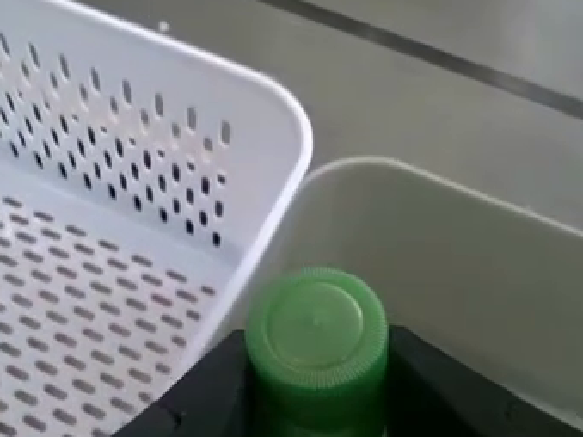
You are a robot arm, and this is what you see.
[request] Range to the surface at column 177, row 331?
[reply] 0.188 m.
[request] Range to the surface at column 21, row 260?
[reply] 0.198 m.
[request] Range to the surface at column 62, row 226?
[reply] 0.206 m.
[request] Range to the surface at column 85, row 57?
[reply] 0.157 m.
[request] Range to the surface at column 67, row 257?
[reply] 0.200 m.
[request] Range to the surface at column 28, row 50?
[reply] 0.164 m.
